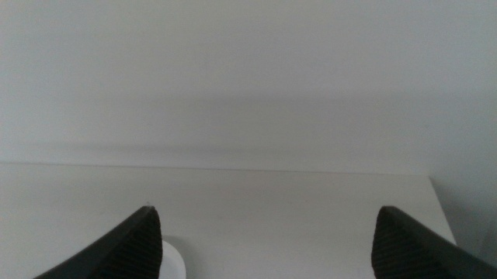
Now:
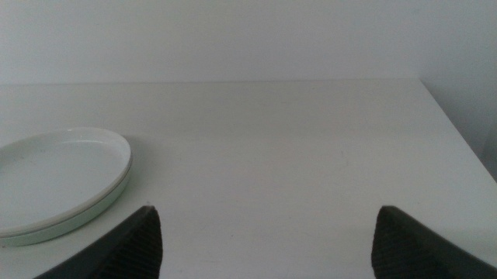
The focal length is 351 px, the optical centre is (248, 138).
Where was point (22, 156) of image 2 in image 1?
hidden
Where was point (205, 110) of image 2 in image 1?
[241, 206]
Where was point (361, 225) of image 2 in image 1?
out of view
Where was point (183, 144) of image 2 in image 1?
[225, 249]
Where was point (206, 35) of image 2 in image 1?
[242, 133]
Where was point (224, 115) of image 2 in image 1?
[258, 213]
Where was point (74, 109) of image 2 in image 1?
[132, 202]
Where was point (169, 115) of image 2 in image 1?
[211, 211]
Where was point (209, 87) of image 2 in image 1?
[243, 175]
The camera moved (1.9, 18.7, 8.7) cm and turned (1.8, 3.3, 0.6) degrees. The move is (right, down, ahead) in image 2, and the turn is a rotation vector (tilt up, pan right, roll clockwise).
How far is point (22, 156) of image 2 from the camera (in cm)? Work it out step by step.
Match in image 1: hidden, so can't triangulate
Estimated depth ≈ 44.0 cm
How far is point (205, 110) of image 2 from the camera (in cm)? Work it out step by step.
Match in image 1: (241, 206)
Lens distortion: small
Without the rotation = (241, 206) rotated by (-1.8, -3.3, -0.6) degrees = (221, 218)
Disparity in y = 218 − 110 = 108 px
Pixels from centre = 218 − 138 = 80 px
Depth = (focal length × move down − pixels from centre × move ahead) / disparity = (351 × 18.7 − 80 × 8.7) / 108 = (6563.7 − 696) / 108 = 5867.7 / 108 = 54.3 cm
